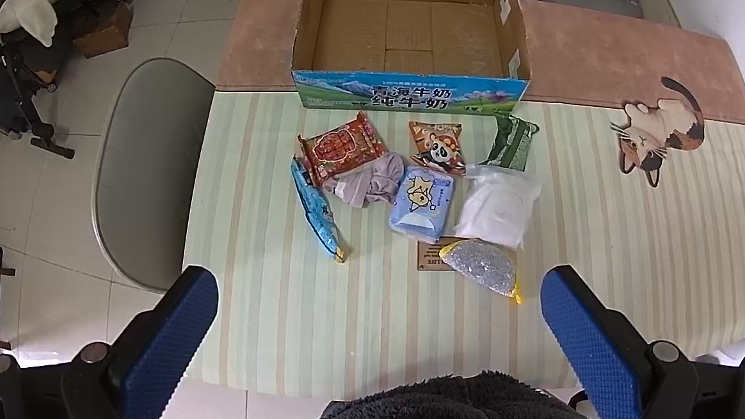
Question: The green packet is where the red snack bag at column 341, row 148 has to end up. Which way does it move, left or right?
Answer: Right.

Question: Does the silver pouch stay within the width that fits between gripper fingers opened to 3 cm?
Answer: No.

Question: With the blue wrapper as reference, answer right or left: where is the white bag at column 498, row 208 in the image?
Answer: Right.

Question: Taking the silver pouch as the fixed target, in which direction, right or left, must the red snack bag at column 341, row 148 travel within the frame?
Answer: Right.

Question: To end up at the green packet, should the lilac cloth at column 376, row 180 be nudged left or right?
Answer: Right.

